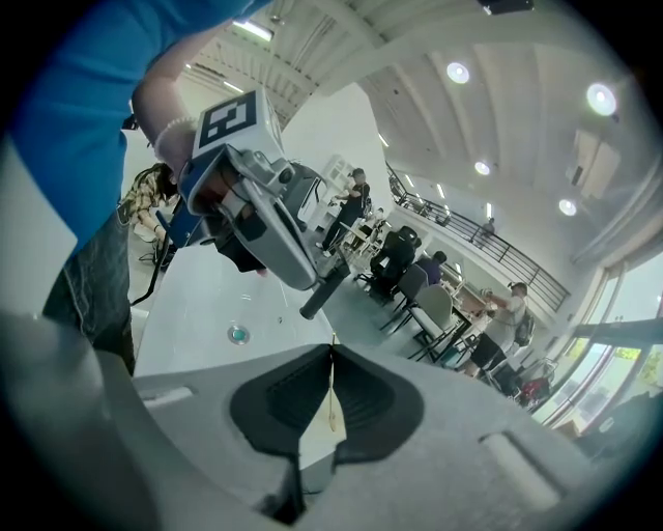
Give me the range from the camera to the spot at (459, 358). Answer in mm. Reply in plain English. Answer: Close to 2255 mm.
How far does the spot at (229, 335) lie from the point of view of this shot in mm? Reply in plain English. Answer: 323 mm from the camera.
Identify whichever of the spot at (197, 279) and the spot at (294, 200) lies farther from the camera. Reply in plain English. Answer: That would be the spot at (294, 200).
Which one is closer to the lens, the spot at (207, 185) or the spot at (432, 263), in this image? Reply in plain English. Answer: The nearer one is the spot at (207, 185).
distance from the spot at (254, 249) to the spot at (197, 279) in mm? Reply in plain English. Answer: Close to 347 mm.
